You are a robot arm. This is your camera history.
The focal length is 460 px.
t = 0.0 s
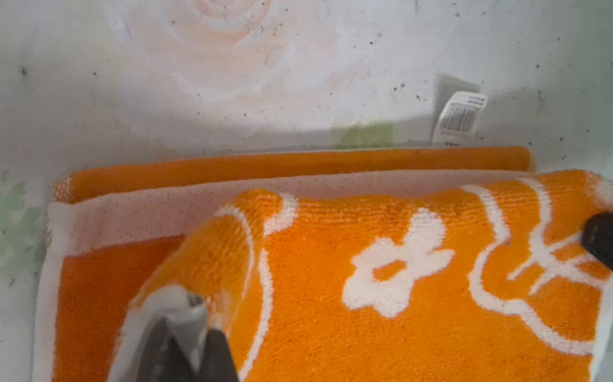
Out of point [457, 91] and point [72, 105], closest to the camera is point [72, 105].
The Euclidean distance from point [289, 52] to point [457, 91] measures 0.100 meters.
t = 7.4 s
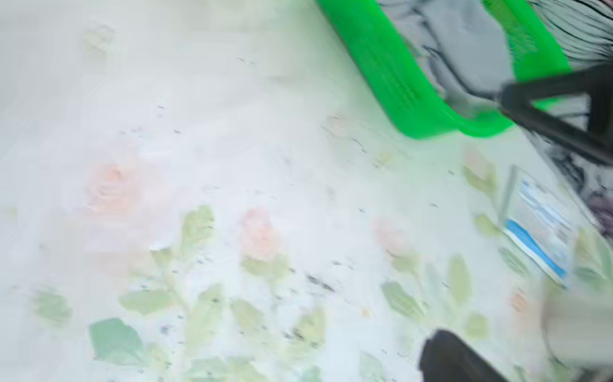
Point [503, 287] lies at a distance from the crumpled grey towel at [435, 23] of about 0.313 meters.
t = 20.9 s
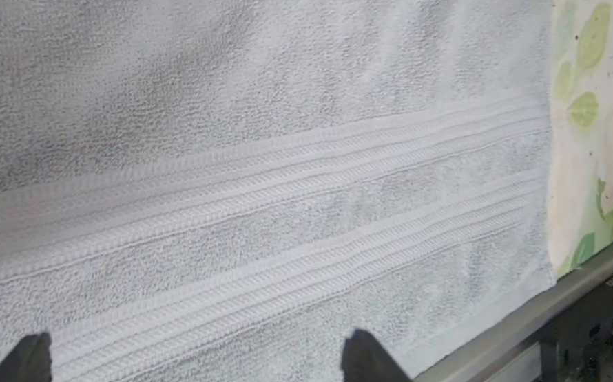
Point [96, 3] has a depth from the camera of 0.135 meters.
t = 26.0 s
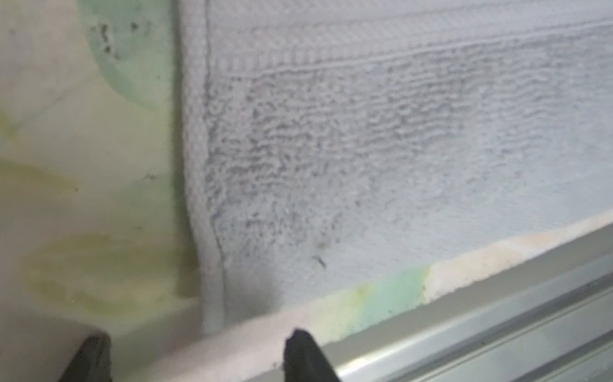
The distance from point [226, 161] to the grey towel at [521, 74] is 0.078 meters.
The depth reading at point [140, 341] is 0.101 meters.
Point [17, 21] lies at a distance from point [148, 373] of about 0.077 meters.
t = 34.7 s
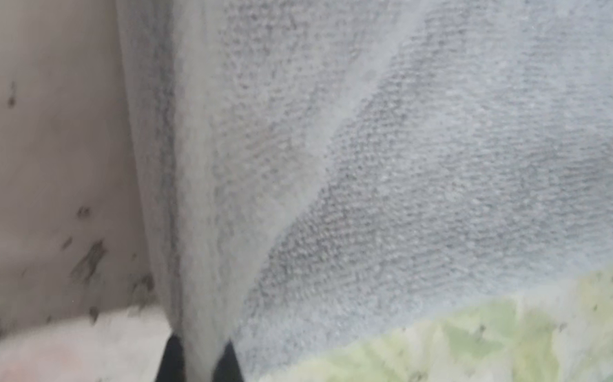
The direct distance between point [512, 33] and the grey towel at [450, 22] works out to 0.019 meters.
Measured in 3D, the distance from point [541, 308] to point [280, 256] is 0.112 meters.
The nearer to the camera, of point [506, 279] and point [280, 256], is point [280, 256].
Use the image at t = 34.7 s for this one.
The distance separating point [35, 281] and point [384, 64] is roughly 0.085 meters.
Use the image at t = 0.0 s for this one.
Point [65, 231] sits 0.140 meters from the camera.
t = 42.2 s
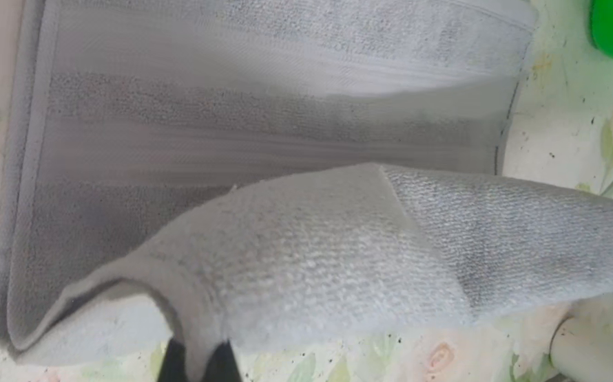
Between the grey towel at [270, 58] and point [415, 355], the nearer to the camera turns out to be the grey towel at [270, 58].
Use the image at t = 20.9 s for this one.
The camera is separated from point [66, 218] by 0.145 meters.
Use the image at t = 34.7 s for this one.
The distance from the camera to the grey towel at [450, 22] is 0.105 meters.
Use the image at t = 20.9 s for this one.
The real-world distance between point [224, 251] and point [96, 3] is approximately 0.101 meters.
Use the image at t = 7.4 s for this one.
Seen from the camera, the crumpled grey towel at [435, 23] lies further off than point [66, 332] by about 0.292 meters.
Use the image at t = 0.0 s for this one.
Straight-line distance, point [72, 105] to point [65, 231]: 0.039 meters.
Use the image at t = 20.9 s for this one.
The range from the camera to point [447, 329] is 0.292 meters.
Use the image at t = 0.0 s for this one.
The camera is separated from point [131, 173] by 0.154 meters.
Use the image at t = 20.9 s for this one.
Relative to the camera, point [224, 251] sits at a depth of 0.188 meters.
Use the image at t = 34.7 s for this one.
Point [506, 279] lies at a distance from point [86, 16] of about 0.142 meters.
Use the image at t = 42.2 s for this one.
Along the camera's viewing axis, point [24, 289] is 0.196 meters out.
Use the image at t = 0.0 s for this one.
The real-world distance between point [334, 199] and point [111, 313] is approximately 0.085 meters.
